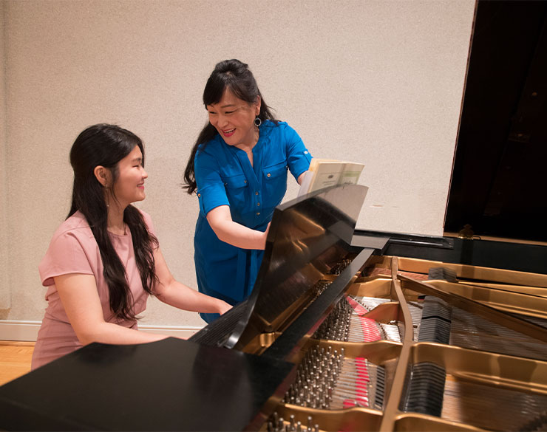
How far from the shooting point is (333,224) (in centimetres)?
145

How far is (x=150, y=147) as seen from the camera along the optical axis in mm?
3133

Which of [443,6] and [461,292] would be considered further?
[443,6]

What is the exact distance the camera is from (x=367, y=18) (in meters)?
2.85

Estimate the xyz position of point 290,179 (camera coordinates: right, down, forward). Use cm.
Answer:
(12, -27, 311)

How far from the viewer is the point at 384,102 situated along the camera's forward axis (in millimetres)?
2945

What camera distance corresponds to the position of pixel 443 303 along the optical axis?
5.18ft

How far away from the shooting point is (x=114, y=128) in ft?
4.85

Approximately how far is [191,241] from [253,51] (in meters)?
1.44

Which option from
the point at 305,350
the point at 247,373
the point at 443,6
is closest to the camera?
the point at 247,373

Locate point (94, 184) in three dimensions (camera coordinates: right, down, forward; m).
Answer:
(-0.60, -0.10, 1.45)

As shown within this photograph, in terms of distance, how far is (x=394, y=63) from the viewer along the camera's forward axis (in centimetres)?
288

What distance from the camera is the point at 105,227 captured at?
1437mm

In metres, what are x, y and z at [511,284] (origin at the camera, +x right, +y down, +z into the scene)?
(1.00, 0.29, 1.82)

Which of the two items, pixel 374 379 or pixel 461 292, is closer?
pixel 374 379

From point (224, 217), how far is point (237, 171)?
0.31 meters

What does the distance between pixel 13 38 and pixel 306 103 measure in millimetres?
2083

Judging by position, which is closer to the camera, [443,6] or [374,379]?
[374,379]

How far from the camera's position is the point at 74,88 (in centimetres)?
307

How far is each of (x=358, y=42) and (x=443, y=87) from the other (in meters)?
0.64

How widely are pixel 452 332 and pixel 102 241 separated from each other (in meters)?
1.21

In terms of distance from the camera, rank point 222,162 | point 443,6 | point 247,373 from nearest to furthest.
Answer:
point 247,373, point 222,162, point 443,6

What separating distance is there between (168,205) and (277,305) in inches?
89.7
